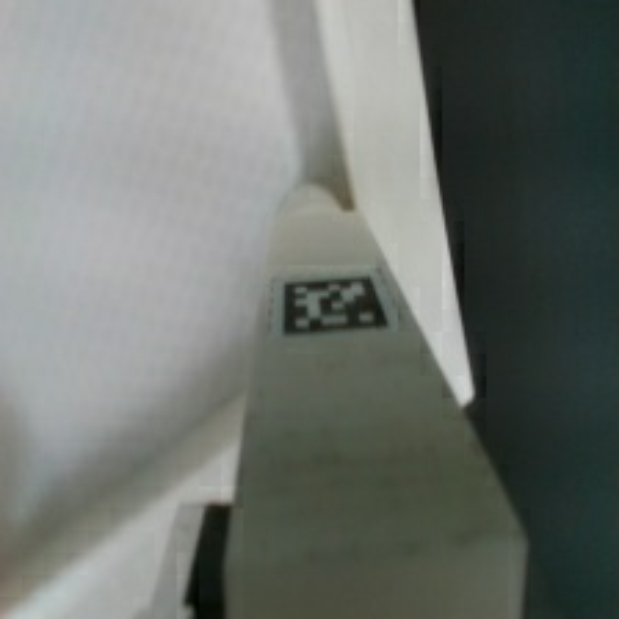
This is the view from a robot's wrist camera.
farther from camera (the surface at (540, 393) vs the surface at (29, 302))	the surface at (540, 393)
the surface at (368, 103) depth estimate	144 mm
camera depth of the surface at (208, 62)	161 mm
